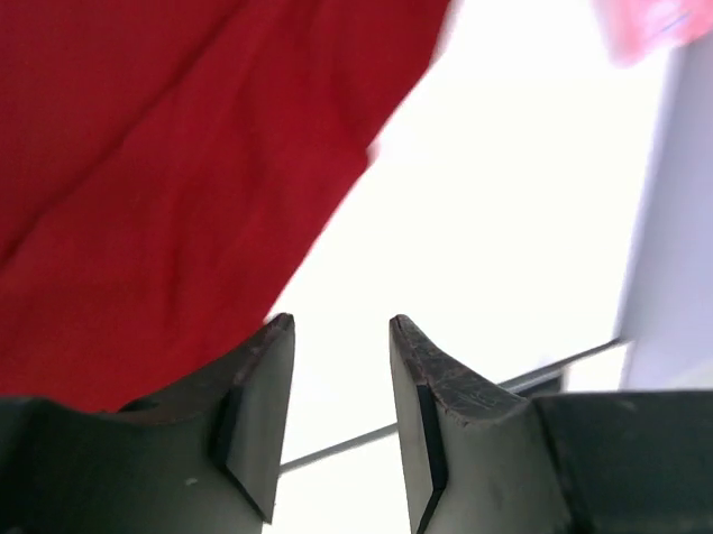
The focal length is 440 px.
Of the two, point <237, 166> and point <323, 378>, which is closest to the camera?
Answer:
Point <237, 166>.
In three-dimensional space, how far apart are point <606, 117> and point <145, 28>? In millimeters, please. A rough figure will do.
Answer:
Around 479 mm.
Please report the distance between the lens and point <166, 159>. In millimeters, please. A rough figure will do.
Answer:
Around 235 mm.
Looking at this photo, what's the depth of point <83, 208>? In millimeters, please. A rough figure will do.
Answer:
Around 221 mm.
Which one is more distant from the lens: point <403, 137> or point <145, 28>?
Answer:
Point <403, 137>.
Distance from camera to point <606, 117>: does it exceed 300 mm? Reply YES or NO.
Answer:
YES.
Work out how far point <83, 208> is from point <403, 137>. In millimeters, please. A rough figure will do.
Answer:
Around 215 mm.
